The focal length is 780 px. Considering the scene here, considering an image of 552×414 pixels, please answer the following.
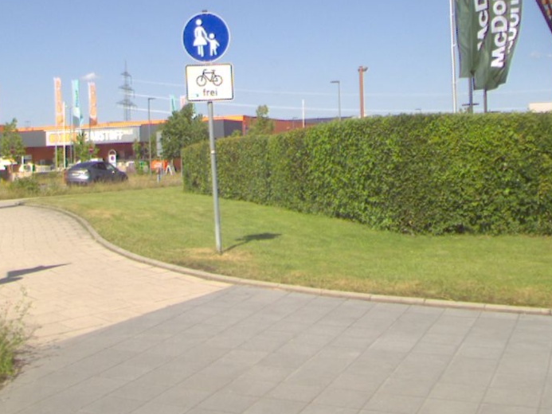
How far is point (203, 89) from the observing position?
9475 millimetres

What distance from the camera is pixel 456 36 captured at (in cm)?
2351

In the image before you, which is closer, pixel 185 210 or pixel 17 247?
pixel 17 247

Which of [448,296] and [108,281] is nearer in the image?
[448,296]

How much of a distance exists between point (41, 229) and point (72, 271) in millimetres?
5159

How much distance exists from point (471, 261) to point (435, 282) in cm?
142

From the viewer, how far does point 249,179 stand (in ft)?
62.9

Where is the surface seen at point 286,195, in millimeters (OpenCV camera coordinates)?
(198, -247, 16547)

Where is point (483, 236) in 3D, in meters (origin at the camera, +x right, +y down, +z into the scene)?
(2.81, 0.38, 11.03)

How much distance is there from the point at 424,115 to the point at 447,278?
155 inches

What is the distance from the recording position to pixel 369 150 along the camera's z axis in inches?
484

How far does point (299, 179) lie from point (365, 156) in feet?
10.5

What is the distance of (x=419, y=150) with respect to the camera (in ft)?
37.1

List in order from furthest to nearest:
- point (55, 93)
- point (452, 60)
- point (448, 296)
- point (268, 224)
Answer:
point (55, 93) > point (452, 60) > point (268, 224) > point (448, 296)

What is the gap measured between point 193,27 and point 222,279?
3.12 metres

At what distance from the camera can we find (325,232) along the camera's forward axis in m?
12.4

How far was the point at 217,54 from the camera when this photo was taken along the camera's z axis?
9.47 meters

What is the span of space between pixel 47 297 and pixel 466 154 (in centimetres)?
608

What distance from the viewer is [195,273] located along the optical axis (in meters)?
8.59

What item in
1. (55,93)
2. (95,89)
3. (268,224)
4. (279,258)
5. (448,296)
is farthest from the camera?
(95,89)

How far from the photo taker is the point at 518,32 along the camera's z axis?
28.9m

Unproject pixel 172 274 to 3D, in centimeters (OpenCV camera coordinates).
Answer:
(-117, 72, 877)

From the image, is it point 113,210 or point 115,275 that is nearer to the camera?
point 115,275
